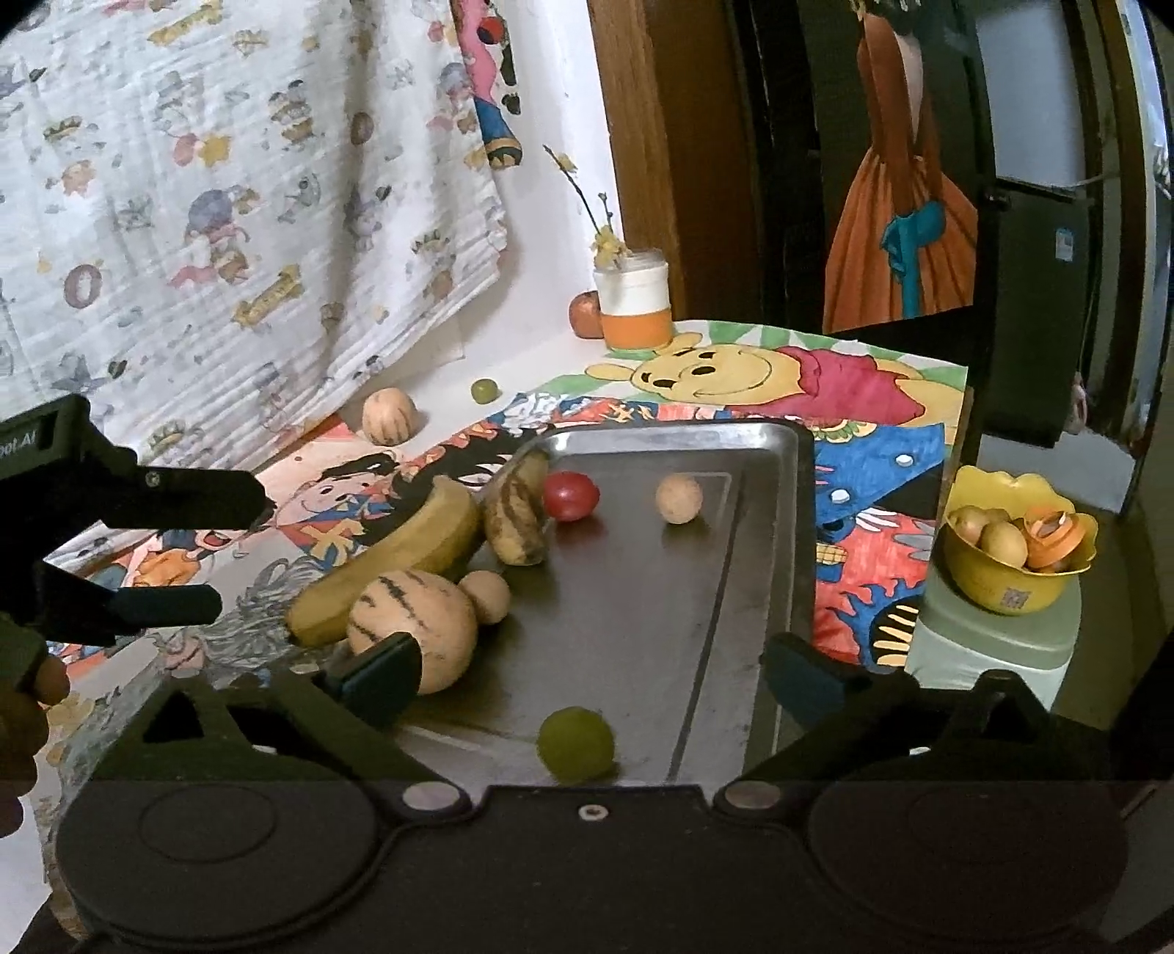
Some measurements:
Input: Which way would a fan aimed from the banana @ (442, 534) at the jar push the air, left or right as seen by the camera?
Output: right
Input: Suppose you set the reddish fruit @ (569, 494) and the jar one over the other. Which one could be fully concealed beneath the other, the reddish fruit @ (569, 494) or the jar?
Output: the reddish fruit
Input: To stretch a string straight from the camera to one object, which needs the shorter string, the reddish fruit @ (569, 494) or the jar?
Output: the reddish fruit
Input: If a label said the reddish fruit @ (569, 494) is shorter than the jar, would the label be inaccurate?
Output: no
Input: If you moved straight from the lens to each object at the same pace, which trip, to the banana or the jar, would be slower?
Output: the jar
